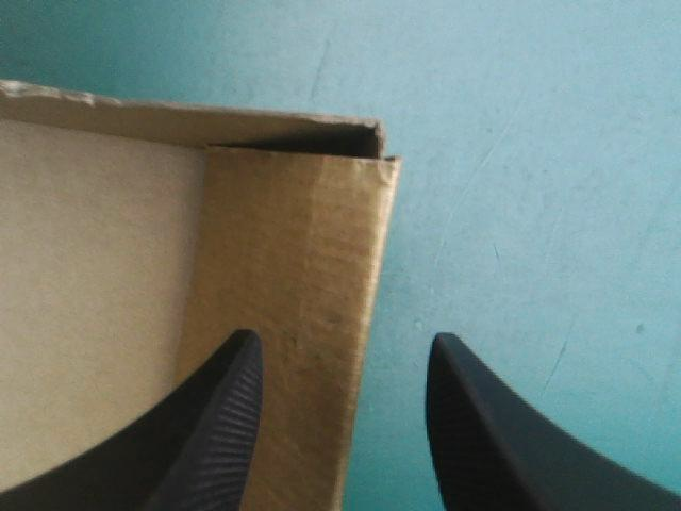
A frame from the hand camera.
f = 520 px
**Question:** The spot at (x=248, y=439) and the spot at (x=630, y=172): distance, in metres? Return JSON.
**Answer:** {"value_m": 0.210}

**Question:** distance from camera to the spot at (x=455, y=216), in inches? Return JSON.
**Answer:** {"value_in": 9.2}

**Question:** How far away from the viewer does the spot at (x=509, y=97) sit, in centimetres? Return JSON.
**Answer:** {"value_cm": 23.1}

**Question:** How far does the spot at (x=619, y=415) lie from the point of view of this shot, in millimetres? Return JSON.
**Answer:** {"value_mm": 246}

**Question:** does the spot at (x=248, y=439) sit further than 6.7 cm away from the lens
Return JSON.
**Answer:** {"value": true}

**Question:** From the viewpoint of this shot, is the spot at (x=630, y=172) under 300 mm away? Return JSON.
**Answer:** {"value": true}

